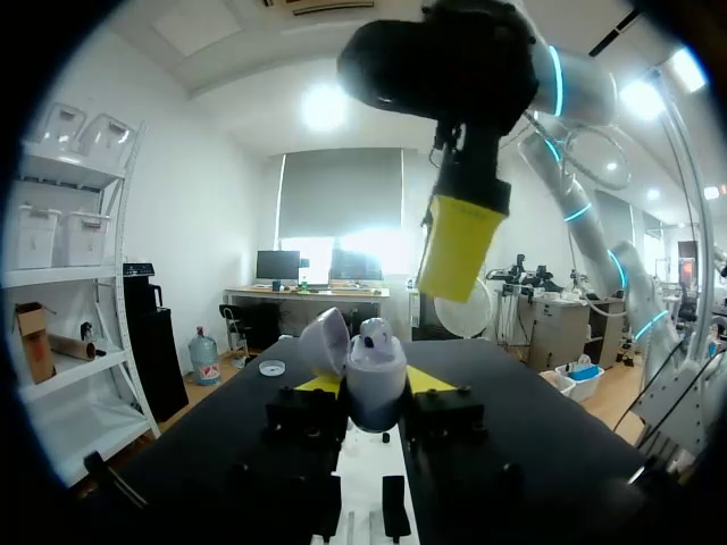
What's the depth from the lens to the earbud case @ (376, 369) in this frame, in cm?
9.1 centimeters.

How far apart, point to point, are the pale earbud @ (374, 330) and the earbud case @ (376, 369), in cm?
1.8 centimeters.

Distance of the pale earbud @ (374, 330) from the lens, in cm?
10.3 centimeters.

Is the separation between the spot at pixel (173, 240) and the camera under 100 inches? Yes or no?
Yes.

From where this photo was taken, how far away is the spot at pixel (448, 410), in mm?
71 millimeters.

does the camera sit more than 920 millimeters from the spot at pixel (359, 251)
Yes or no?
Yes.

